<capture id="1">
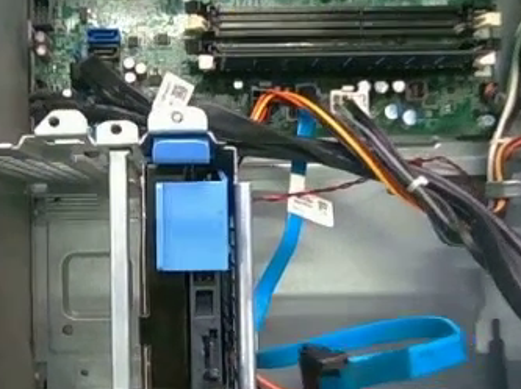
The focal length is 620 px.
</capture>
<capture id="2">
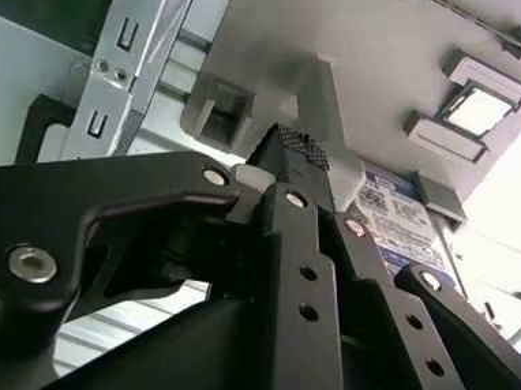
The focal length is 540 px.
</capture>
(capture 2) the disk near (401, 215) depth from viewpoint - 344 millimetres
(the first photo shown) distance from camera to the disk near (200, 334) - 184 millimetres
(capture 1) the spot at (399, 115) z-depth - 335 millimetres
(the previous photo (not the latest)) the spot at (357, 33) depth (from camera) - 327 millimetres
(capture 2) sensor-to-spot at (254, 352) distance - 79 millimetres
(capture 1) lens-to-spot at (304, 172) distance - 287 millimetres
